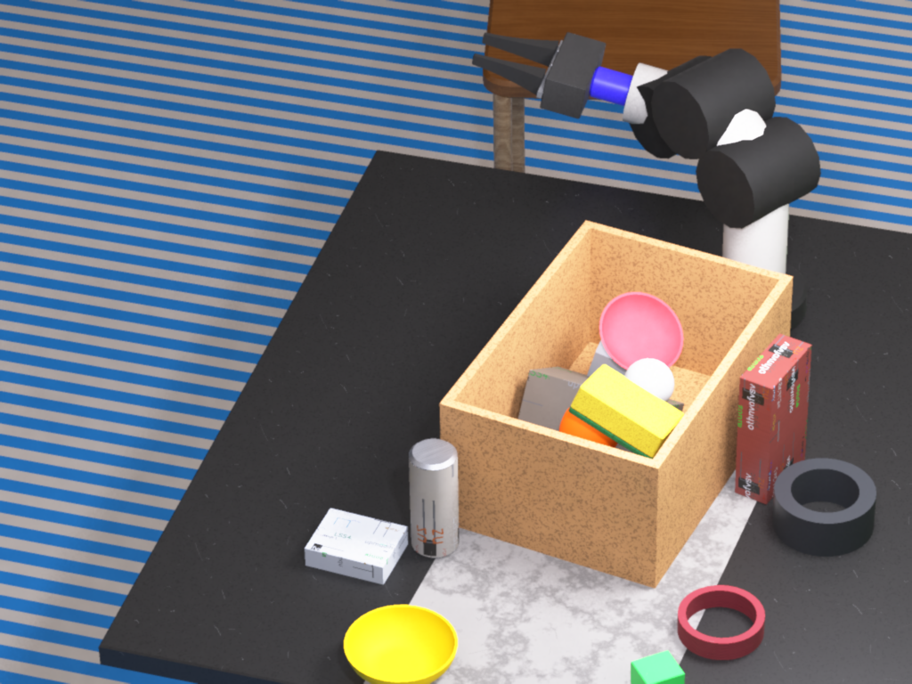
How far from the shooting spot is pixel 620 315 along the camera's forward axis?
394.5 centimetres

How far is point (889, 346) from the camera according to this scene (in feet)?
13.445

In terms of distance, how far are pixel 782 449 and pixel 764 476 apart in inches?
1.48

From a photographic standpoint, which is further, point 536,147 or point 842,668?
point 536,147

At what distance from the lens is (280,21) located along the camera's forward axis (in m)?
6.053

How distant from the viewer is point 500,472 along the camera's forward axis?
3767mm

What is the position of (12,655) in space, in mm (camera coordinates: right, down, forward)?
(-614, 434, 4759)

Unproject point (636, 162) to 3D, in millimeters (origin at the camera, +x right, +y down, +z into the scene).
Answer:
(298, -297, 5689)

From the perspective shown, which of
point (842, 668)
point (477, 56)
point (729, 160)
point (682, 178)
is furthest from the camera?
point (682, 178)

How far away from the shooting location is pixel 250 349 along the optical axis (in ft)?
17.397

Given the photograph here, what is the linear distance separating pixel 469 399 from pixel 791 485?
1.216 feet

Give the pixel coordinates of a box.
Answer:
[356,546]

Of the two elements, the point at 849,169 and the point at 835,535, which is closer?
the point at 835,535

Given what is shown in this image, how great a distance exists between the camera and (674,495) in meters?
3.735

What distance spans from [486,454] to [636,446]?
0.540 feet

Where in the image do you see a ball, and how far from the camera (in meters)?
(652,378), 3.805 meters

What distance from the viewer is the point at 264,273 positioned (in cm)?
545.9

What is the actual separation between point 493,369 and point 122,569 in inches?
47.79

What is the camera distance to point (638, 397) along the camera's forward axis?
376.5 centimetres
